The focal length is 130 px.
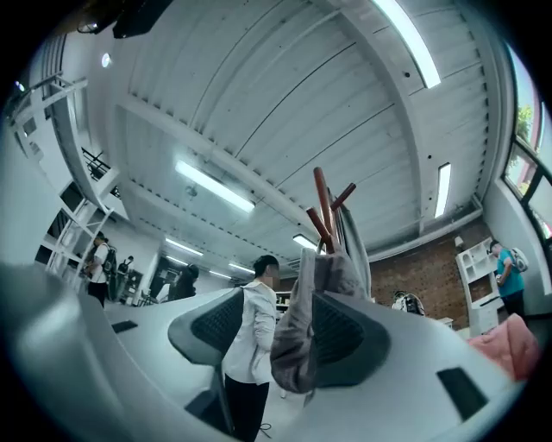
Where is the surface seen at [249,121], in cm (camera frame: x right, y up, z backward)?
(-28.9, 107.8, -119.2)

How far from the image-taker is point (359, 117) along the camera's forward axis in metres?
1.013

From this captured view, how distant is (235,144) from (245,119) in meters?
0.330

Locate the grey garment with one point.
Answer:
[297,337]

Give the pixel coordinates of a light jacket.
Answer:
(245,345)

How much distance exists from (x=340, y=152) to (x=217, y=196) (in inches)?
79.40

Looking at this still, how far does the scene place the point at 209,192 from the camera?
2.122 meters

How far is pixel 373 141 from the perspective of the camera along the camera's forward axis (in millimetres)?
1169

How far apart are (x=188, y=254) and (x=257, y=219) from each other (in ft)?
10.832

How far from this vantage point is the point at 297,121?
3.799 ft

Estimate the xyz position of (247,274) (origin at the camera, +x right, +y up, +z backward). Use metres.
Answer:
(-0.998, -1.884, -4.320)

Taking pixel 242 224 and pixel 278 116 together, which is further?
pixel 242 224

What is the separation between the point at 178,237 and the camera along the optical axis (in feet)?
12.382

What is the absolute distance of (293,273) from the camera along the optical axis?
14.052 ft

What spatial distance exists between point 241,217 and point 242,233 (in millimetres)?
664

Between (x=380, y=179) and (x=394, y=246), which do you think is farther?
(x=394, y=246)

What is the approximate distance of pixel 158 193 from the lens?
222.1 centimetres

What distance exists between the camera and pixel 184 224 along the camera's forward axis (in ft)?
9.818

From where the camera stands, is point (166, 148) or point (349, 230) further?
point (166, 148)
